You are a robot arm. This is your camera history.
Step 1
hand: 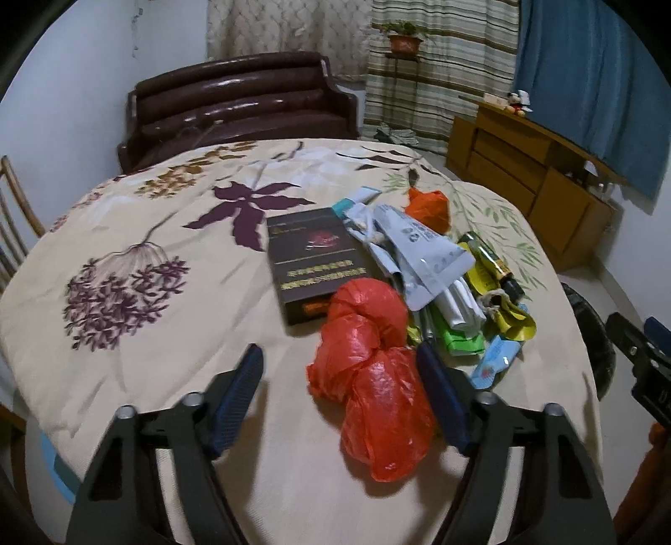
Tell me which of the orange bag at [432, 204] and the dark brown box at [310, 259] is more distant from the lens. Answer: The orange bag lies farther out.
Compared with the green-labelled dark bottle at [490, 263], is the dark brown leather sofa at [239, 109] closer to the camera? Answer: no
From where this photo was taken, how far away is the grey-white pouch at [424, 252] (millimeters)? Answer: It's 137 millimeters away.
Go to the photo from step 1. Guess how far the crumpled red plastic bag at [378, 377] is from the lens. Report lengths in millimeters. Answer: It's about 89 millimeters away.
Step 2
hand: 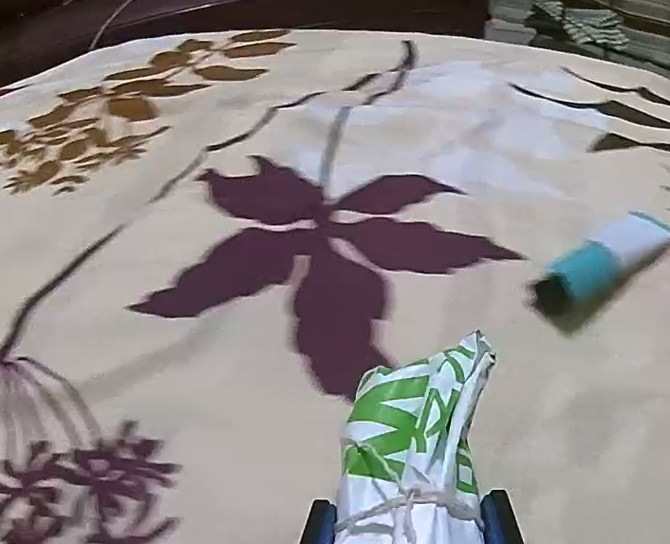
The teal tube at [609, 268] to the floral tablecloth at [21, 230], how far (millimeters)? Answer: That's roughly 235 millimeters.
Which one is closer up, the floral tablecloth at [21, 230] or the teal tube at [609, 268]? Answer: The teal tube is closest.
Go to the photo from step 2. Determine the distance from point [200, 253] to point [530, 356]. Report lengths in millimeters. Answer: Close to 118 millimeters.
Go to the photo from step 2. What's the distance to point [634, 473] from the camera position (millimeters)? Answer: Around 133 millimeters.
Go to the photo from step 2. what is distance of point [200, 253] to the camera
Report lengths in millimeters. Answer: Close to 207 millimeters.
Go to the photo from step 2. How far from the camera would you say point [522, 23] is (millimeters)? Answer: 2199 millimeters or so.
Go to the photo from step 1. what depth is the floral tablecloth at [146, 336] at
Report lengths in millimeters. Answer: The depth is 134 millimeters.
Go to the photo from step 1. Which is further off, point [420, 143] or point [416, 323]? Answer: Point [420, 143] is further.
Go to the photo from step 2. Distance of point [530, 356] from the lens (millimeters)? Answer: That's 165 millimeters.
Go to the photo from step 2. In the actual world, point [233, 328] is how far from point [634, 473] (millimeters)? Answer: 124 millimeters or so.
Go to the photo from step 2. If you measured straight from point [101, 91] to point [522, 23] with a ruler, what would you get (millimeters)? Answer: Estimated: 2254 millimeters.
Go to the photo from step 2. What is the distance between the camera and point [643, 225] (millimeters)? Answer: It's 211 millimeters away.
